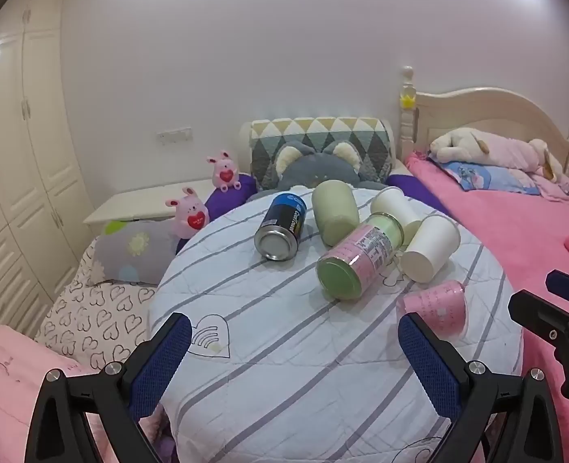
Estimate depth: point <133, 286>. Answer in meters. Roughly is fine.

0.94 meters

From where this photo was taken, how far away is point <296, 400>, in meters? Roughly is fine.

0.19 meters

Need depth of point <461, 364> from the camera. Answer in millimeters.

60 millimeters

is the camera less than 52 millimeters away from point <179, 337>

no

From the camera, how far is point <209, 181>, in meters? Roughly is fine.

1.39 meters

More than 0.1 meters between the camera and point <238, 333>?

yes

